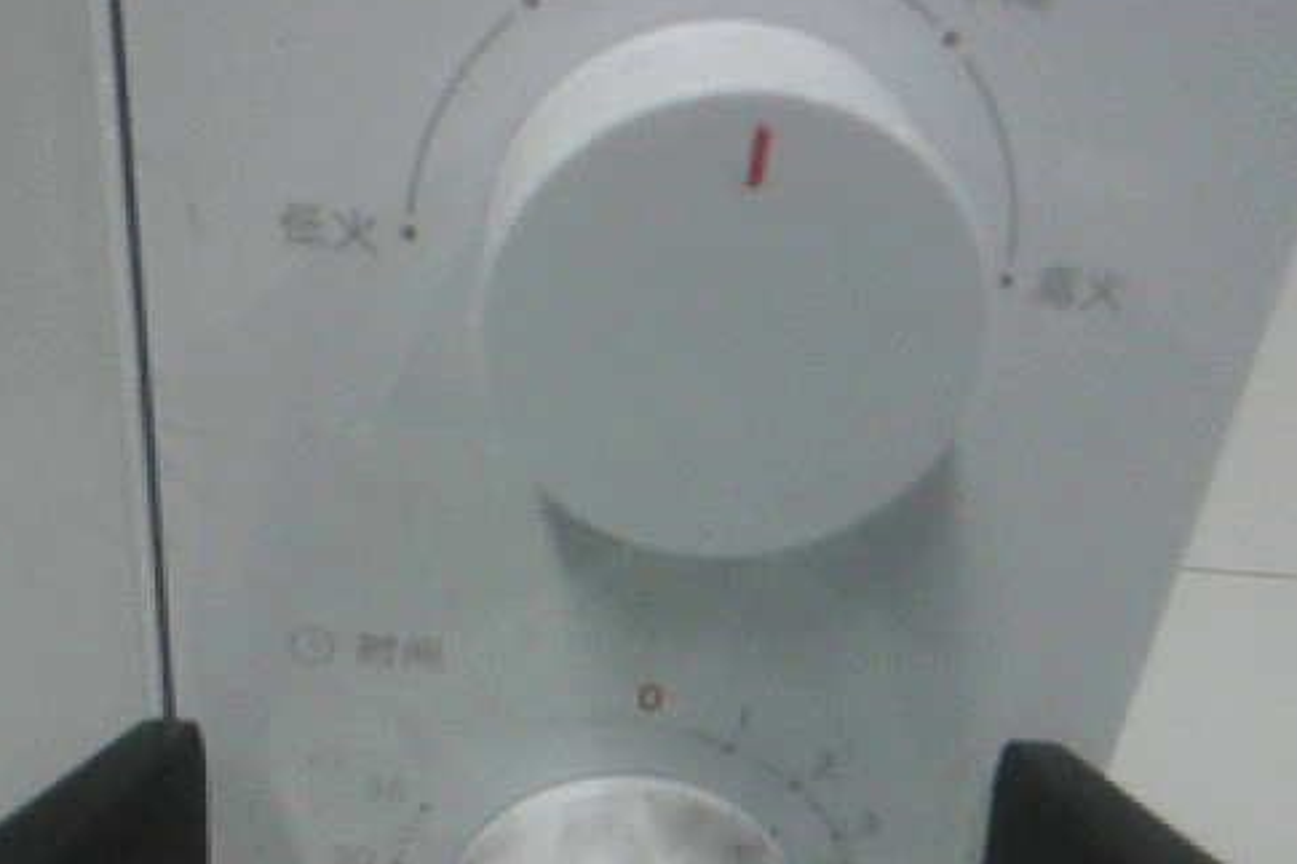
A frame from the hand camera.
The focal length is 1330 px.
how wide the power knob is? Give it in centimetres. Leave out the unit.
3.5

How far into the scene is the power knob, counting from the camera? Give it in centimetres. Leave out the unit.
9.4

